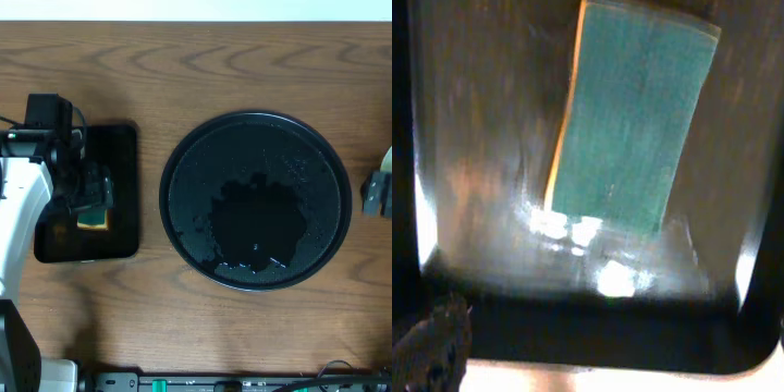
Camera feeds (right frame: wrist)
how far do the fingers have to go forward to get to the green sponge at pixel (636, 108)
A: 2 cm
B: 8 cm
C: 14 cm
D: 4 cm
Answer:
B
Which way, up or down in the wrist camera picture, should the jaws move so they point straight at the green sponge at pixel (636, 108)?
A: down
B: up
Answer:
B
